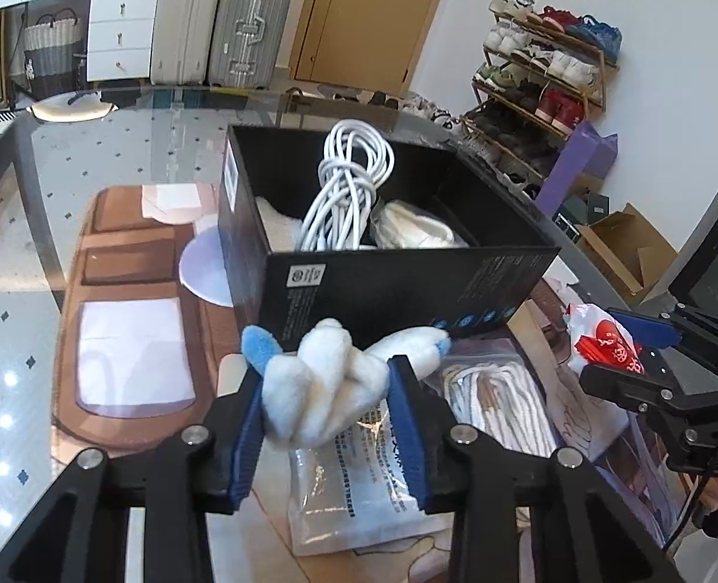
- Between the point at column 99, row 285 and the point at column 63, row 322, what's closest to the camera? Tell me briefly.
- The nearer one is the point at column 63, row 322.
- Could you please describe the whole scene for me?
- A gripper is holding a soft white knotted item with blue ends above a glass table, in front of an open black box with a coiled white cable in it. Clear plastic packets lie on a printed mat on the table, and another gripper is visible on the right. In the background there are suitcases, a set of white drawers, a wooden door and a rack full of shoes.
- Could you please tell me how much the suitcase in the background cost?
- I'm sorry, but I can't tell the suitcase's price from a photo.
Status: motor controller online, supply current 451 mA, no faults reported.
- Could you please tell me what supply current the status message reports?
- The reported supply current is 451 mA.
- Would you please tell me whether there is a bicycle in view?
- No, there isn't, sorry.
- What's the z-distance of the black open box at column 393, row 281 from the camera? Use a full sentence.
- The black open box at column 393, row 281 sits about 15 centimetres away.
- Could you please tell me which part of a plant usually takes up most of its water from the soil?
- A plant's roots usually take up most of its water from the soil.
